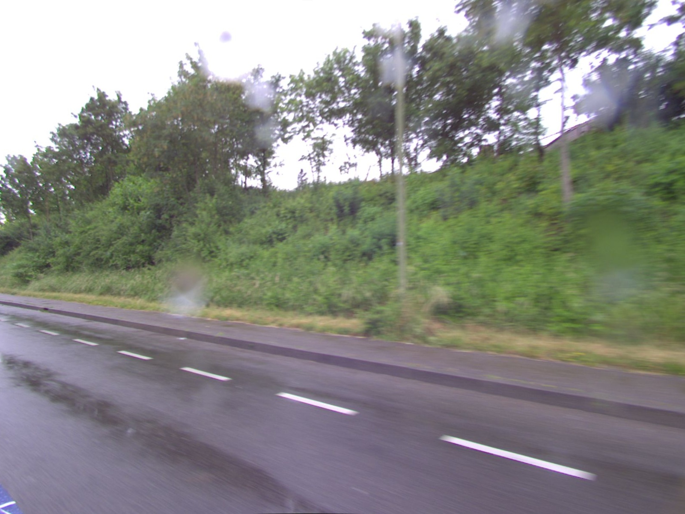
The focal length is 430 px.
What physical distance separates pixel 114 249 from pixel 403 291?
16002 mm

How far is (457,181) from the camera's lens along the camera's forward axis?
14.2 metres

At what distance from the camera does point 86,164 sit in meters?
28.5

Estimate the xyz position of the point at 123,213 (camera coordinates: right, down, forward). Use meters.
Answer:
(-11.35, -2.20, 21.27)

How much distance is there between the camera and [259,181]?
2529 cm

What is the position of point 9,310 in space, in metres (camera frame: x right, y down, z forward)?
(-12.48, 1.94, 15.12)

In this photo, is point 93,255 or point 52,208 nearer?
point 93,255

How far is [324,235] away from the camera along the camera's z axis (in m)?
14.0

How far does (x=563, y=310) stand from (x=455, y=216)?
490cm

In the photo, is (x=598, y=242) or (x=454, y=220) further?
(x=454, y=220)

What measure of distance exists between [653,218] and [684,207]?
846 mm

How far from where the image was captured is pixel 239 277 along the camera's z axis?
12562mm

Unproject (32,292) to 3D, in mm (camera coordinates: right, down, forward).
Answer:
(-15535, 1741, 20308)

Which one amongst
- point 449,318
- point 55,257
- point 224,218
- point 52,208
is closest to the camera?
point 449,318

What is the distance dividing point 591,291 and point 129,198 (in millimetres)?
20871

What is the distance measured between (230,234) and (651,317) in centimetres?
1350

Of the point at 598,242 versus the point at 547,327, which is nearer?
the point at 547,327

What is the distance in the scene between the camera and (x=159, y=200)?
1626cm

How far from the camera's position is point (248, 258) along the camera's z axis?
13.9 m

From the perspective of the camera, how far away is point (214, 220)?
1678cm

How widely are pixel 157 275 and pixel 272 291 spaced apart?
21.3 feet

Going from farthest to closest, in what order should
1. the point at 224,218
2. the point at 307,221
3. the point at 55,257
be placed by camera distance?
1. the point at 55,257
2. the point at 224,218
3. the point at 307,221

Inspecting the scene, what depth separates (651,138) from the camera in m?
12.1
